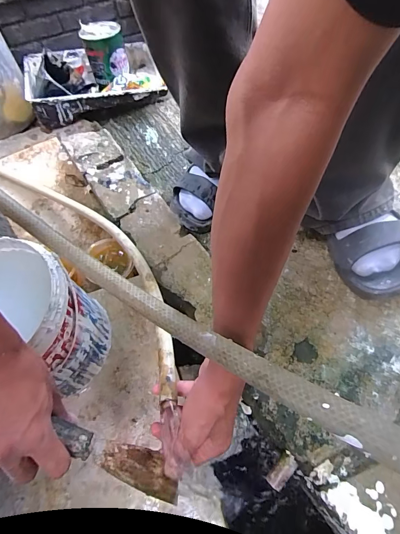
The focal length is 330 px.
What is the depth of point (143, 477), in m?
0.328
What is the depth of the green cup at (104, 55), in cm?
83.8
